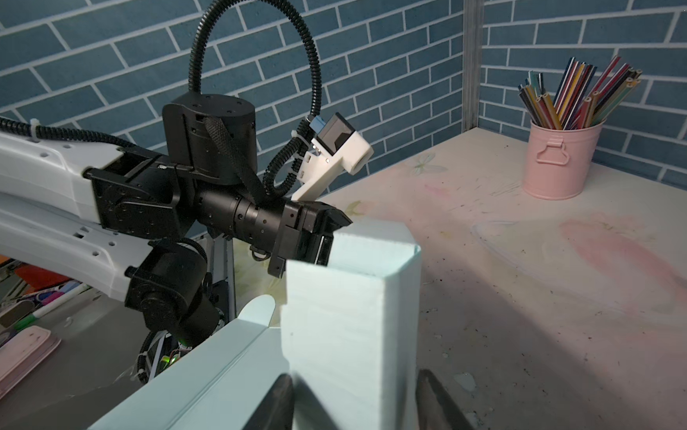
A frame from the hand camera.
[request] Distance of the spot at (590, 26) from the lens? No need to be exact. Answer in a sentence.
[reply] The camera is 0.48 meters from the spot at (590, 26).
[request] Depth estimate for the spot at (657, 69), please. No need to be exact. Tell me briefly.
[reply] 0.42 meters, roughly.
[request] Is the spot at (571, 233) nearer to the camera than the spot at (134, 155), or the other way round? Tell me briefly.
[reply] Should be the spot at (134, 155).
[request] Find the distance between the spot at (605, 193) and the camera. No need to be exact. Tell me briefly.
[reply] Estimated at 0.44 meters.
